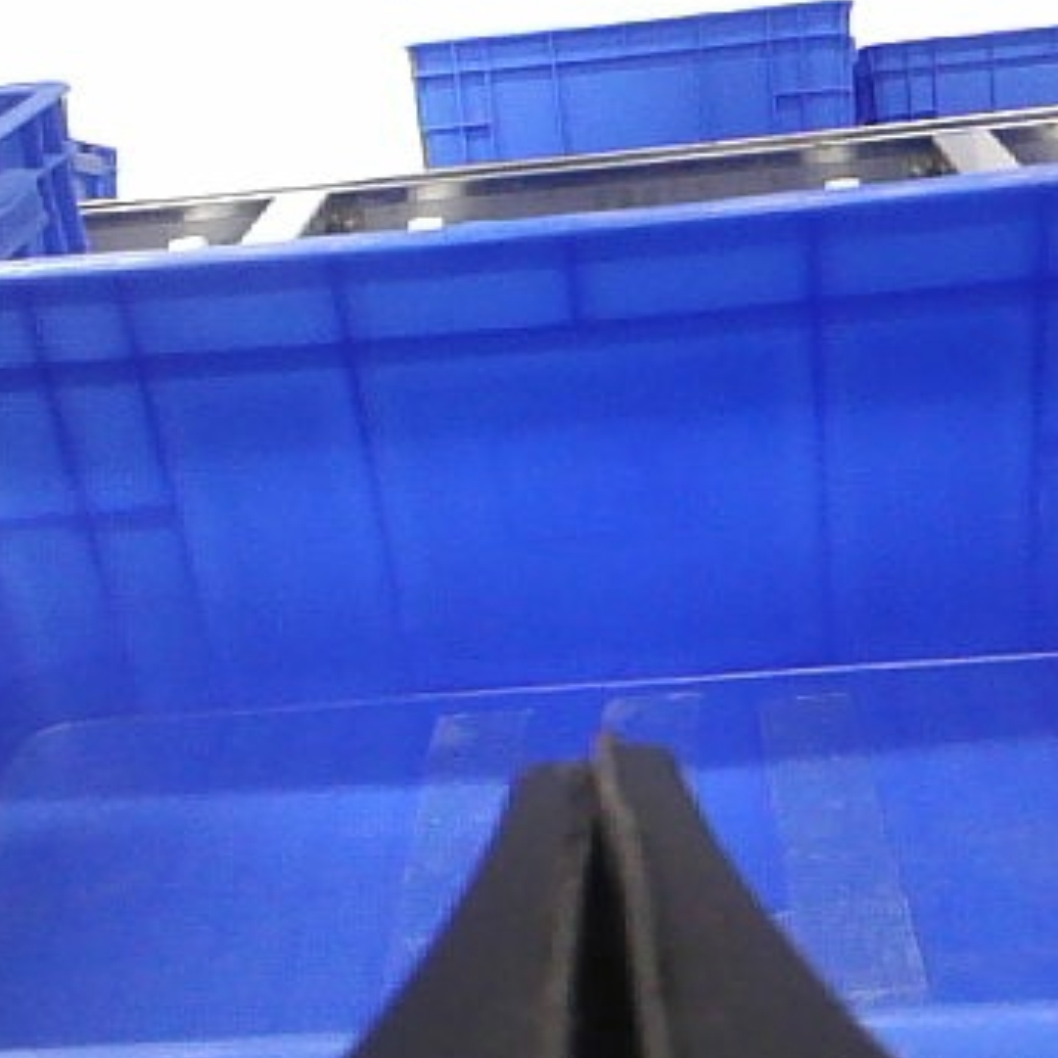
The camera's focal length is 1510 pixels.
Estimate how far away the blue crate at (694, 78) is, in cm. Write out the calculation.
True span ~ 42.5 cm
Edges: (419, 107), (849, 62)
Apparent span = sqrt((849 - 419)**2 + (107 - 62)**2) = 432 px
Distance = focal length * true span / apparent span = 1510 * 42.5 / 432 = 148.6 cm
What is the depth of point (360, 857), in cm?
44.4
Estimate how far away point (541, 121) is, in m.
1.51
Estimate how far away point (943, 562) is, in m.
0.47
